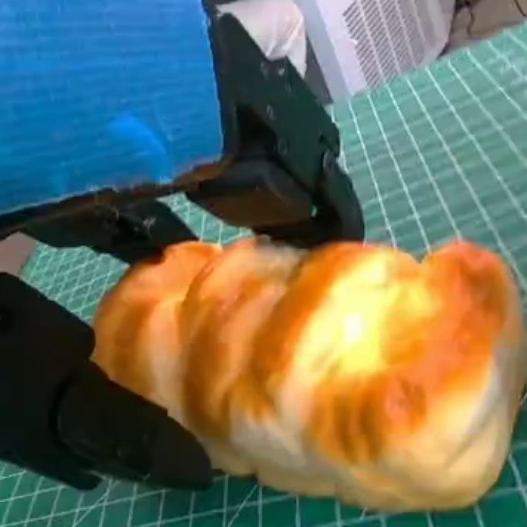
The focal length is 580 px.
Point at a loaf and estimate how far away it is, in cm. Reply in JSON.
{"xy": [332, 366], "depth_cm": 12.3}
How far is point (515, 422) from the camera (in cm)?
13.1
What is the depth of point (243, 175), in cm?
12.6
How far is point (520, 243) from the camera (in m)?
0.172
